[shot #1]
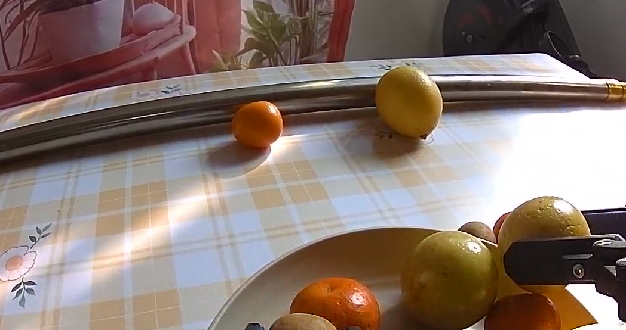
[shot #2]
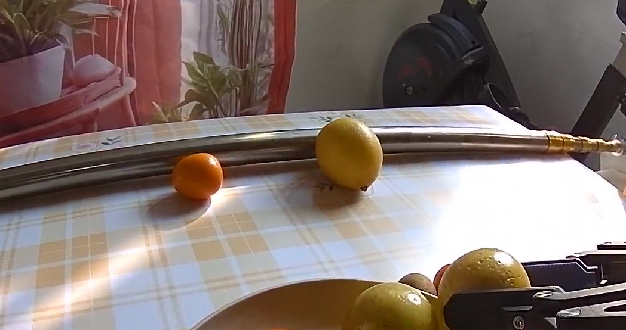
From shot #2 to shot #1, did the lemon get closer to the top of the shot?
Yes.

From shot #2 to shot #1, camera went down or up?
Down.

